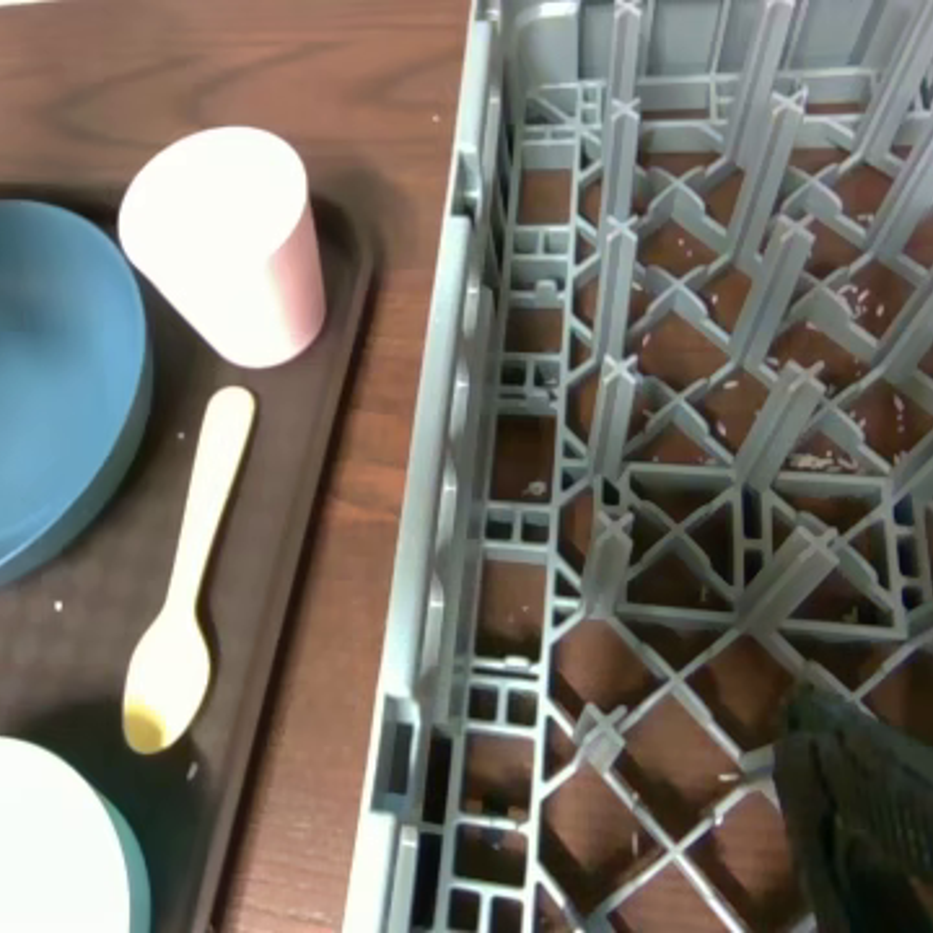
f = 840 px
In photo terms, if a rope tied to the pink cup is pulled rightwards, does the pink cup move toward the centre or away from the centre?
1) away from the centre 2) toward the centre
2
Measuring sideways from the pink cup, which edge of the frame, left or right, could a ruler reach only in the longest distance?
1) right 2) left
1
